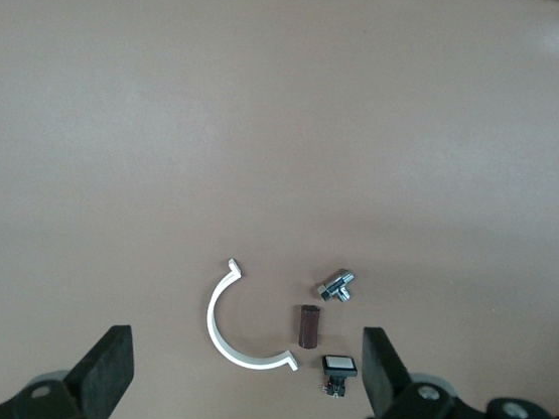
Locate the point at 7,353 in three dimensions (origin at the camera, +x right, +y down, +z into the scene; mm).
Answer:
(-430, 227, 609)

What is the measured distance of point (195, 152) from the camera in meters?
0.590

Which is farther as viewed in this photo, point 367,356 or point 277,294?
point 277,294

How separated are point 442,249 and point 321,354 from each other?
256mm

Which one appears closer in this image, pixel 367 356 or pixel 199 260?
pixel 367 356

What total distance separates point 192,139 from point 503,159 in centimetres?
48.4

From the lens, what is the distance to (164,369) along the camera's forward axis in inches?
24.54

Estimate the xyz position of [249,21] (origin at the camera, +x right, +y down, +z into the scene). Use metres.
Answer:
(-0.045, -0.280, 0.573)

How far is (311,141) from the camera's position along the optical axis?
1.957 feet

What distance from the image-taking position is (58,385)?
10.8 cm

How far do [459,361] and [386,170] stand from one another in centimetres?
33.7

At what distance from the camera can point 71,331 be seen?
0.610 metres

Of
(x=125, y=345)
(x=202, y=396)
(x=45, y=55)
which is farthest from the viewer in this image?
(x=202, y=396)

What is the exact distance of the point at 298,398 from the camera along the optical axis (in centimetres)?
63.9

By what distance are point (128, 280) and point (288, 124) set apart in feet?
1.138

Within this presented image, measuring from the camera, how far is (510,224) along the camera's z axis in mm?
626

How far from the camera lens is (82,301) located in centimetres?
60.6

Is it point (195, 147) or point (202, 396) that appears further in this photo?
point (202, 396)

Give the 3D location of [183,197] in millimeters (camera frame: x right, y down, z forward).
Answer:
(-147, -18, 597)

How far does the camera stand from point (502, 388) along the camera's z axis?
0.654m

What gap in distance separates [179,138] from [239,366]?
37.1cm

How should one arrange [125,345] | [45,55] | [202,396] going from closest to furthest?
[125,345] → [45,55] → [202,396]
